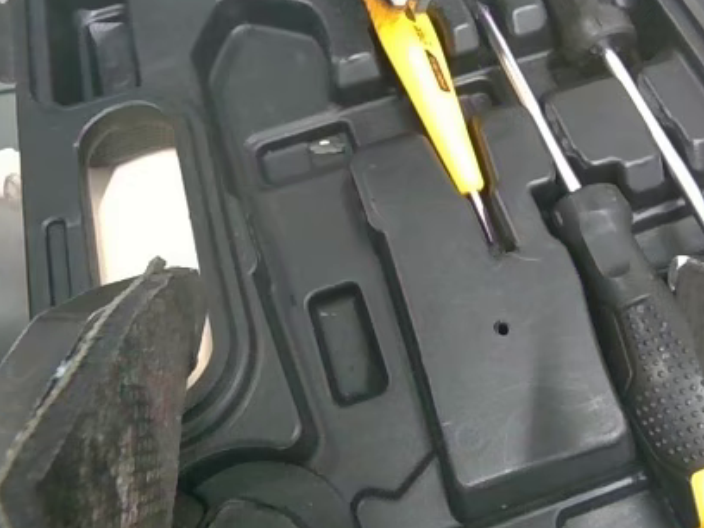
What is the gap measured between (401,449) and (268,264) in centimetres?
5.8

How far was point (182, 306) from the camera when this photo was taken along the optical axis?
97mm

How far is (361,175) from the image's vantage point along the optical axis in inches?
6.96

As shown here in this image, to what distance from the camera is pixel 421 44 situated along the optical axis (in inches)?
7.44

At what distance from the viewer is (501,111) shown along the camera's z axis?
18.2 centimetres

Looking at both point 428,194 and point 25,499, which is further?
point 428,194

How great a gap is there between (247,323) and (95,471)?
0.320 ft

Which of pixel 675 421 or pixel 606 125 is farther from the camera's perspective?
pixel 606 125

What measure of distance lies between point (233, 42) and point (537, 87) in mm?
97

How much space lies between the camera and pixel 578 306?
6.24 inches

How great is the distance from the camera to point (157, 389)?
0.275ft

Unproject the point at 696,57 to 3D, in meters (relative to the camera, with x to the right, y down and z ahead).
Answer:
(0.094, -0.056, 0.175)

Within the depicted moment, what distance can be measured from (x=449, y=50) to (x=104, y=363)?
0.15m

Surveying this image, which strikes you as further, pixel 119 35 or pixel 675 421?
pixel 119 35

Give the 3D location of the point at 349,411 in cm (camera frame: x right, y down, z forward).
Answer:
(0.0, 3.4, 16.2)

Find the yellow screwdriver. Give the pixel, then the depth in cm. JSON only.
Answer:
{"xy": [433, 87], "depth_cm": 18.3}

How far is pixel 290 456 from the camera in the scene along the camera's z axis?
15.6 centimetres

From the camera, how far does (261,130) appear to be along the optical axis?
0.20 m
